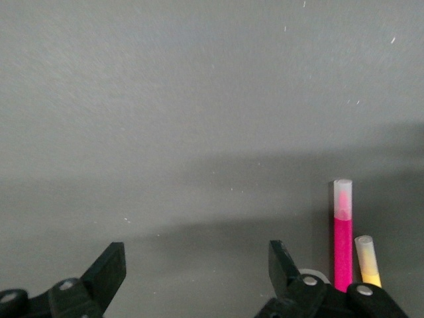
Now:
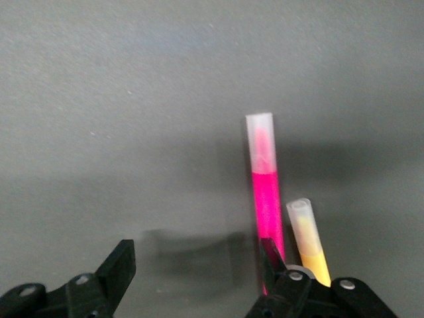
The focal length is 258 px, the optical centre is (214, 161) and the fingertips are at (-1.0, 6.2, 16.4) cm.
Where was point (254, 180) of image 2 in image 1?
[336, 224]
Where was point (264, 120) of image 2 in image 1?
[347, 186]
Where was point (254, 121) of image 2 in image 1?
[339, 186]
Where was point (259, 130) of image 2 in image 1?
[342, 191]
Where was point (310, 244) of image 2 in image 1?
[369, 267]
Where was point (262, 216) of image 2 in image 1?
[339, 248]
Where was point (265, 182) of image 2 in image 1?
[344, 226]
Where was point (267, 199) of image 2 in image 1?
[344, 237]
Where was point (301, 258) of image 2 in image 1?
[362, 276]
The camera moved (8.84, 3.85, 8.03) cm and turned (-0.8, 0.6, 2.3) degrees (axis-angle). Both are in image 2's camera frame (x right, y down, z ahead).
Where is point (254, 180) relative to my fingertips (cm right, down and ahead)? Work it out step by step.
Same point in image 1: (336, 224)
Lens distortion: small
With the camera's turn undone = (336, 224) rotated by (0.8, -0.6, -2.3) degrees = (335, 215)
Parallax in x = 335 - 254 = 81 px
Pixels from centre = 335 - 214 = 121 px
Depth = (focal length · move right - pixels from centre · move ahead) / parallax = (258 · 8.84 - 121 · 8.03) / 81 = (2280.72 - 971.63) / 81 = 1309.09 / 81 = 16.2 cm
Right of the camera = (x - centre x) · depth / focal length = (254 - 214) · 16.2 / 258 = 2.5 cm
Down from the camera = (y - centre y) · depth / focal length = (180 - 161) · 16.2 / 258 = 1.2 cm
Offset = (right, down, depth) - fingertips = (2.5, 1.2, 16.2) - (-1.0, 6.2, 16.4) = (3.5, -5.0, -0.2) cm
Would closing now pinch that exact spot? no
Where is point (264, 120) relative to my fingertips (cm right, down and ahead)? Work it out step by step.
Same point in image 1: (347, 186)
Lens distortion: small
With the camera's turn undone = (347, 186) rotated by (0.8, -0.6, -2.3) degrees = (344, 177)
Parallax in x = 344 - 264 = 80 px
Pixels from centre = 344 - 214 = 130 px
Depth = (focal length · move right - pixels from centre · move ahead) / parallax = (258 · 8.84 - 130 · 8.03) / 80 = (2280.72 - 1043.9) / 80 = 1236.82 / 80 = 15.5 cm
Right of the camera = (x - centre x) · depth / focal length = (264 - 214) · 15.5 / 258 = 3.0 cm
Down from the camera = (y - centre y) · depth / focal length = (120 - 161) · 15.5 / 258 = -2.5 cm
Offset = (right, down, depth) - fingertips = (3.0, -2.5, 15.5) - (-1.0, 6.2, 16.4) = (4.0, -8.7, -0.9) cm
Would closing now pinch that exact spot? no
